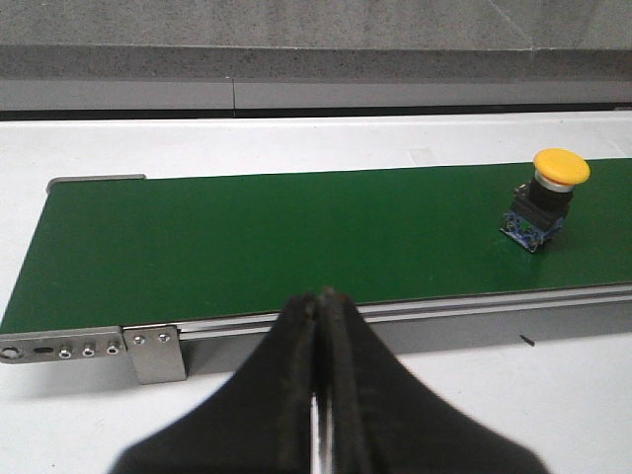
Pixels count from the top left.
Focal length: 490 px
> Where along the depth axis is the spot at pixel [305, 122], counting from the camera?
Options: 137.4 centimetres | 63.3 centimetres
63.3 centimetres
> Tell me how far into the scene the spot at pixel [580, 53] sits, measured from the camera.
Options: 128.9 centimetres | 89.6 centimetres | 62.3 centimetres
62.3 centimetres
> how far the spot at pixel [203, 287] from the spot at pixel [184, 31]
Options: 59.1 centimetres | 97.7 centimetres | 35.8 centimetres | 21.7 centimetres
35.8 centimetres
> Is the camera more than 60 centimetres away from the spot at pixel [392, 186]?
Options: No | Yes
No
